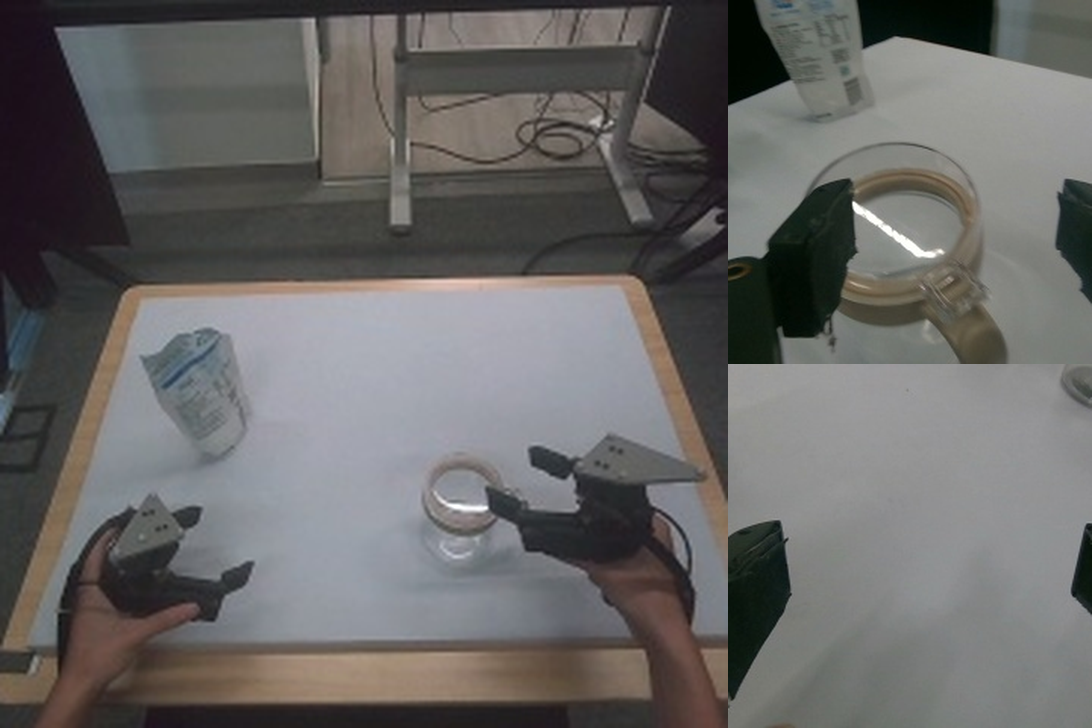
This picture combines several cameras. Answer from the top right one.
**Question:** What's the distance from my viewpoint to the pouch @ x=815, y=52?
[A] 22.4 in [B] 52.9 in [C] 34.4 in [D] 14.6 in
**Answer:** D

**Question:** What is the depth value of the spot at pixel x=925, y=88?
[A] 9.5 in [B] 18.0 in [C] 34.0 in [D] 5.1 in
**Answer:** B

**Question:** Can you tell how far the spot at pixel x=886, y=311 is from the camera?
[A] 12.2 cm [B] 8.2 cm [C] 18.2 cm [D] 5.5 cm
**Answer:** A

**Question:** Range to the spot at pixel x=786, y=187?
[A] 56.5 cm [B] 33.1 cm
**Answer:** B

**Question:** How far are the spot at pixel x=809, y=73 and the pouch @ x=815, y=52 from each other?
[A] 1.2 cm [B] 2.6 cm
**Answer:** B

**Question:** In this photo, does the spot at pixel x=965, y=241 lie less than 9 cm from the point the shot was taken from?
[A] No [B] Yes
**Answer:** A

